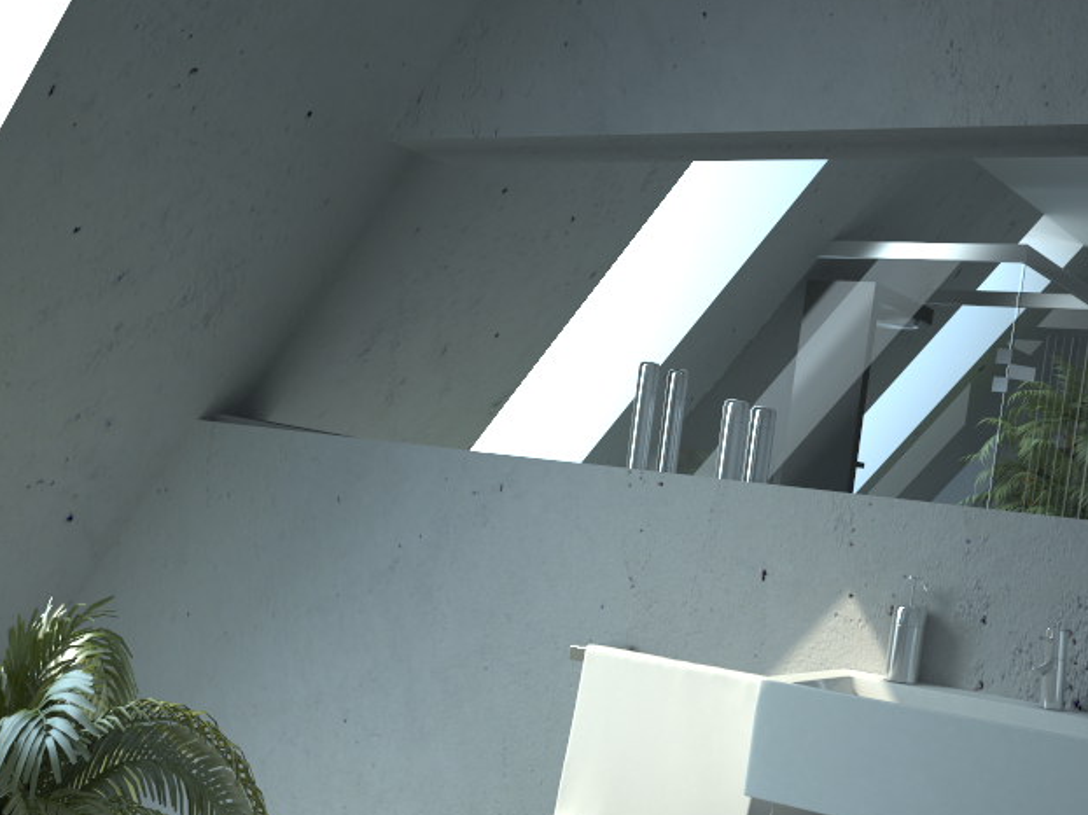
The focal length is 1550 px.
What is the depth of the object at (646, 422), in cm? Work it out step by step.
Opposite edges: (653, 361), (639, 470)
Real size ≈ 23.0 cm
Apparent size = √((653 − 639)² + (470 − 361)²) = 110 px
Distance from the camera = focal length × real size / apparent size = 1550 × 23.0 / 110 = 324.1 cm
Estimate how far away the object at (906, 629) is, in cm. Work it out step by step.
Opposite edges: (914, 576), (900, 683)
Real size ≈ 19.9 cm
Apparent size = √((914 − 900)² + (683 − 576)²) = 108 px
Distance from the camera = focal length × real size / apparent size = 1550 × 19.9 / 108 = 285.6 cm
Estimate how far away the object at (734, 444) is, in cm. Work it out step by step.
Opposite edges: (737, 399), (727, 479)
Real size ≈ 16.4 cm
Apparent size = √((737 − 727)² + (479 − 399)²) = 81 px
Distance from the camera = focal length × real size / apparent size = 1550 × 16.4 / 81 = 313.8 cm
